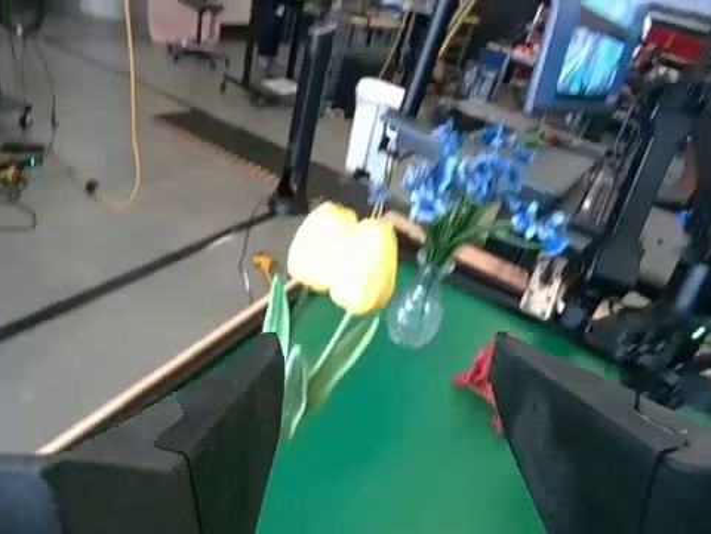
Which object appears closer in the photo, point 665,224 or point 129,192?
point 665,224

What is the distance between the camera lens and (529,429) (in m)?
0.088

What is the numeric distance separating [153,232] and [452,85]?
4039 millimetres

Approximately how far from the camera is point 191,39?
530.9 cm

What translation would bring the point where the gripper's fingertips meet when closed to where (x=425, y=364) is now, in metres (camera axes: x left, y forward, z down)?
(-0.088, 0.552, 0.114)

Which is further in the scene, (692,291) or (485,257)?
(485,257)

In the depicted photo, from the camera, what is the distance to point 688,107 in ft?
2.083

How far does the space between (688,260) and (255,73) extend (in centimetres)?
506.0

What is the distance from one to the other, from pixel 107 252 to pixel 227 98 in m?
2.765

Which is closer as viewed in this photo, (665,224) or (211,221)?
(665,224)

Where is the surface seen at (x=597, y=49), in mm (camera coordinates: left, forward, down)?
(-574, 1143, -515)

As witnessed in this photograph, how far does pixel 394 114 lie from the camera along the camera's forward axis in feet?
3.986

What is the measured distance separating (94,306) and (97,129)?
190.3 cm

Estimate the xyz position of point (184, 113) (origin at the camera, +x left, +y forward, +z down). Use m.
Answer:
(1.398, 3.881, -1.249)

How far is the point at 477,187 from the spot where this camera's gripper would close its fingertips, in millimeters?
436

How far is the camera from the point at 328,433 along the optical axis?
0.523 m

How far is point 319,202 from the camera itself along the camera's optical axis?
10.051 ft

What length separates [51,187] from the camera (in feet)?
8.166

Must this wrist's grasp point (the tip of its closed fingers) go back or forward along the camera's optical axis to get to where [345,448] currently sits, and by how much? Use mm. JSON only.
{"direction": "forward", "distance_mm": 404}

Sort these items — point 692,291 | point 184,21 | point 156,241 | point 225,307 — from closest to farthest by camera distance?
point 692,291, point 225,307, point 156,241, point 184,21

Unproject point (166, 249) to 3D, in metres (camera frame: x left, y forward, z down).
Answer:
(0.898, 2.257, -0.080)

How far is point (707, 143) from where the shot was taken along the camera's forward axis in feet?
1.862

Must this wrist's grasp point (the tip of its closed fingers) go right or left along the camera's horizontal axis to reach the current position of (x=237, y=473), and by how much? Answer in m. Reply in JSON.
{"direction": "left", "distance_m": 0.027}

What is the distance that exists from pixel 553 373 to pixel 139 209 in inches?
106.35

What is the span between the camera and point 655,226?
1207mm

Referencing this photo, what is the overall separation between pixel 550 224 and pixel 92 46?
555.5cm

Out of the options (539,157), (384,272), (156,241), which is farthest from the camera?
(156,241)
